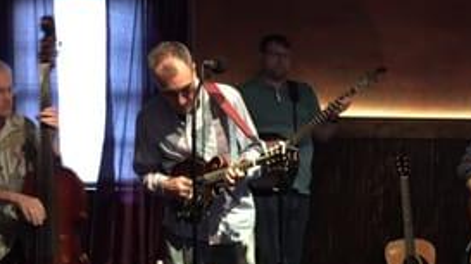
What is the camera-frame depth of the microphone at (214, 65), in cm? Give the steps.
Edges: (202, 67), (227, 65)
Actual size across the line of sight ≈ 8.8 cm
Size in pixels = √((227 − 202)² + (67 − 65)²) = 25 px
Focal length ≈ 810 px
Depth = focal length × actual size ÷ size in pixels = 810 × 8.8 ÷ 25 = 285.1 cm
